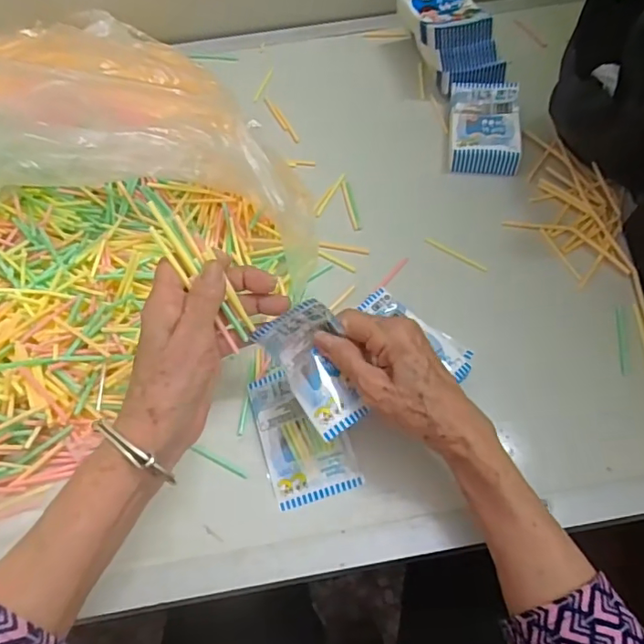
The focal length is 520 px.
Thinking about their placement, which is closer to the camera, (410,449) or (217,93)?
(410,449)

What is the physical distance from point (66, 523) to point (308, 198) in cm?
35.8

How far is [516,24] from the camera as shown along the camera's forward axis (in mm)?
650

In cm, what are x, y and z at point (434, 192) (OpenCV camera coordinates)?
(11.5, -13.3, 53.2)

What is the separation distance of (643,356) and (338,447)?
0.265 m

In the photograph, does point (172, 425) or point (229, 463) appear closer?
point (172, 425)

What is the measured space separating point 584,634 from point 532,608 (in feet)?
0.093

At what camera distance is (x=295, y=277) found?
464mm

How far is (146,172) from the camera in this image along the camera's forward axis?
42.5cm

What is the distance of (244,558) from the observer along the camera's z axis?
37.8 cm

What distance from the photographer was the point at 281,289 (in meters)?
0.466

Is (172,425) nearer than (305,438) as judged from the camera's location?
Yes

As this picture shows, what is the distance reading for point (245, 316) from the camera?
1.196ft

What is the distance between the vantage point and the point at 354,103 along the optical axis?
1.993 feet

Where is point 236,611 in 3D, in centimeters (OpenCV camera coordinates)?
(-11.5, 39.0, 70.3)

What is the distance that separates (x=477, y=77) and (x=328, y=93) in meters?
0.169

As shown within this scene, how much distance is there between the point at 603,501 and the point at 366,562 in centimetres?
18.1

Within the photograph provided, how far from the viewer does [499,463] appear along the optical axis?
32.5 cm

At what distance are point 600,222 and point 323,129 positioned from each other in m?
0.305

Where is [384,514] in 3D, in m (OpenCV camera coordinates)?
(0.046, 0.142, 0.384)

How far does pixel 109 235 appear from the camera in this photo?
1.614ft

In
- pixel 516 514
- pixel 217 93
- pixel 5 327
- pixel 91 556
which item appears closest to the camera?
pixel 91 556

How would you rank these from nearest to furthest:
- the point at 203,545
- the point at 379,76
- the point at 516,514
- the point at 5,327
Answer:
the point at 516,514, the point at 203,545, the point at 5,327, the point at 379,76
